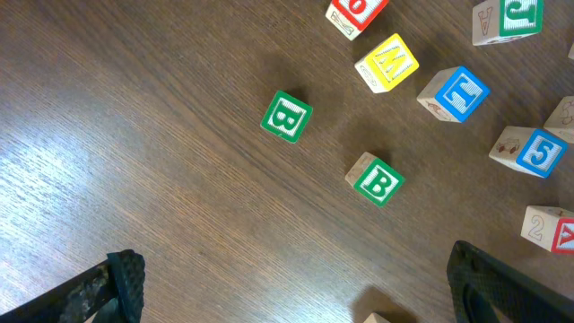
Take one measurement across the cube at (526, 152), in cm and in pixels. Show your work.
True span: about 3.4 cm
Edges: (518, 170), (539, 129)
Span in the image = sqrt((539 - 518)^2 + (170 - 129)^2) = 46 px
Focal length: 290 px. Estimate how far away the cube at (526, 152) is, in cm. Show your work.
Distance from the camera = focal length * true span / span in the image = 290 * 3.4 / 46 = 21.4 cm
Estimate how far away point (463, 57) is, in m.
0.236
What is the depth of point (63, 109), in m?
0.242
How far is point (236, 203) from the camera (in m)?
0.258
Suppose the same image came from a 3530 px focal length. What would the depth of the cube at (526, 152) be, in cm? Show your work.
Distance from the camera = focal length * true span / span in the image = 3530 * 3.4 / 46 = 260.9 cm
